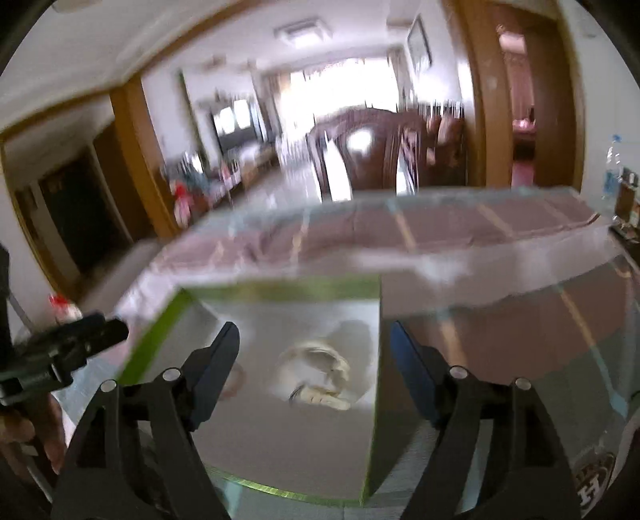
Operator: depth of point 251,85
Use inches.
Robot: 172.2
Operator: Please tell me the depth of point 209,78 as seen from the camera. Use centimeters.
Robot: 316.2
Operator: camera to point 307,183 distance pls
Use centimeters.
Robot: 346.1
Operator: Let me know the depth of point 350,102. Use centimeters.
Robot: 473.8
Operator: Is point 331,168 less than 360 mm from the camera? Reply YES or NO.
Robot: NO
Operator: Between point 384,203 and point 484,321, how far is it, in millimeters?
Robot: 368
